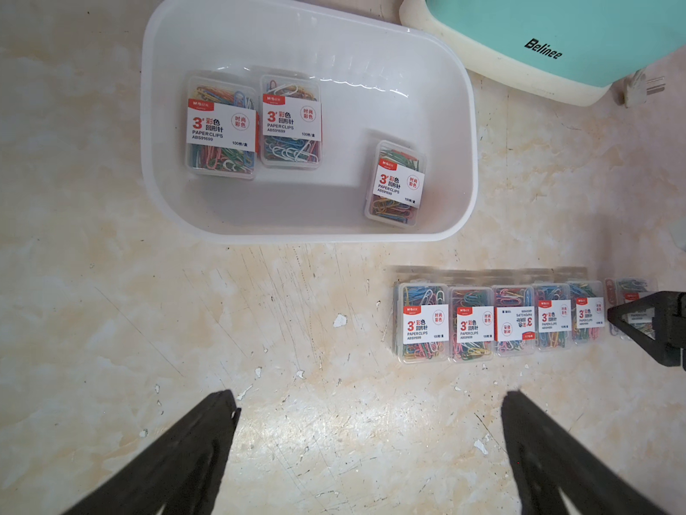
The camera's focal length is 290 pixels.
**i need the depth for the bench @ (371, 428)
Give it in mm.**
About 276 millimeters.

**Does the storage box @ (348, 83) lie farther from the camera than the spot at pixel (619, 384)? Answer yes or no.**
No.

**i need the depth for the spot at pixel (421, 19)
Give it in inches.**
About 10.4 inches.

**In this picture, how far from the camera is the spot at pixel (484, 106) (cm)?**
About 31.6 centimeters.

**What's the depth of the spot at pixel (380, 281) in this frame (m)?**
About 0.281 meters.

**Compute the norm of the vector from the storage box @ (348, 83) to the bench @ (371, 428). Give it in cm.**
About 30.9 centimeters.

